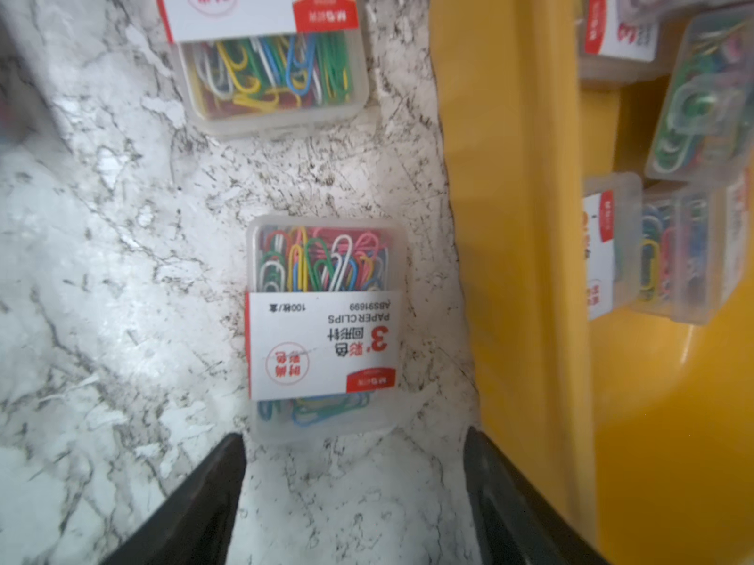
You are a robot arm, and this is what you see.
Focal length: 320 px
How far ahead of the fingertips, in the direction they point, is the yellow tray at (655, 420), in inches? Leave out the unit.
2.3
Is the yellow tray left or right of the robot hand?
right
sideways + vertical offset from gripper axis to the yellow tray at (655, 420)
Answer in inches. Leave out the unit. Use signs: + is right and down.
6.4, 2.2
